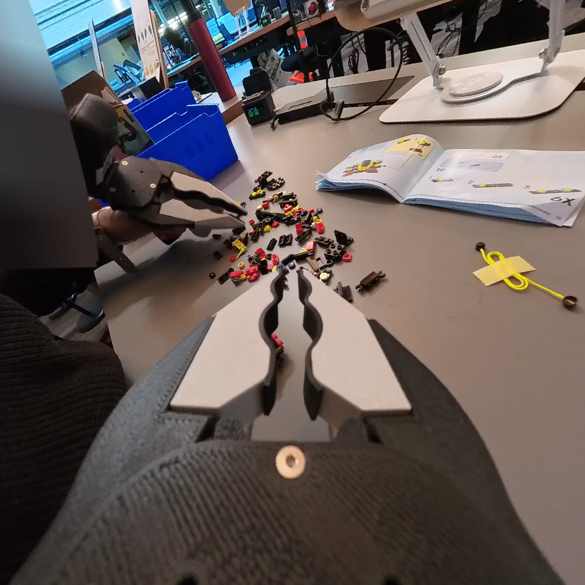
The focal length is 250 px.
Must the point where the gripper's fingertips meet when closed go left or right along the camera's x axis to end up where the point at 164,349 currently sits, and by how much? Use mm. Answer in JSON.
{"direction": "left", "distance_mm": 138}

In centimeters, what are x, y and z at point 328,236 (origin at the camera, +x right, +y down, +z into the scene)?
(4.2, -6.5, 28.2)

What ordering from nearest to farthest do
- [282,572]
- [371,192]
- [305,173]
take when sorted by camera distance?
[282,572], [371,192], [305,173]

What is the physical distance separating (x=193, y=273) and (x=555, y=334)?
352mm

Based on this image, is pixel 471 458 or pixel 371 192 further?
pixel 371 192

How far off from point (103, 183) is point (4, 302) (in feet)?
0.491

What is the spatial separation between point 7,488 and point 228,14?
5.111m

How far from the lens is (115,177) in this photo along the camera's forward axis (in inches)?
11.24

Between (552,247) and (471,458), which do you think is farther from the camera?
(552,247)

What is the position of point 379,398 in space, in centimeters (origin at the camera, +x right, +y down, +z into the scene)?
(2.3, 2.9, 6.6)

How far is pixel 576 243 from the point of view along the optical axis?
17.9cm

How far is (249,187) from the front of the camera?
43.9 centimetres

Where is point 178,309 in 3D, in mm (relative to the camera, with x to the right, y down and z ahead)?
(-138, 21, 298)

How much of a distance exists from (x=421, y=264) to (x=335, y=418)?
18.6 centimetres

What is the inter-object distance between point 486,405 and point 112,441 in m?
0.178

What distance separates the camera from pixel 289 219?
1.054ft

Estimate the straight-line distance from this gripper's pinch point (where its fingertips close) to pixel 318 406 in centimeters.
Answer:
9.2

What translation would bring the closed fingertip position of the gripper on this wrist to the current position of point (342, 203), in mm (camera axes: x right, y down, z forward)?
(63, -98, 158)

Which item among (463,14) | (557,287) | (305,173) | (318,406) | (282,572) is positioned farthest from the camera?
(463,14)

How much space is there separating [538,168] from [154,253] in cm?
49.9

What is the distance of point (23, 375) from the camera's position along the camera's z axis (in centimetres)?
19.3

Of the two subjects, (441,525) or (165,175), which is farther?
(165,175)

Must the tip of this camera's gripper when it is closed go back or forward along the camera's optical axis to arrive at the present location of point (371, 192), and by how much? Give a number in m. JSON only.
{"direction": "forward", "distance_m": 0.150}

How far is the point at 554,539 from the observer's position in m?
0.106

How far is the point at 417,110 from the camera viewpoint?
0.381m

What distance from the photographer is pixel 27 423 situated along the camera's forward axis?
0.570ft

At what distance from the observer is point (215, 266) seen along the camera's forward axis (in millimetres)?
325
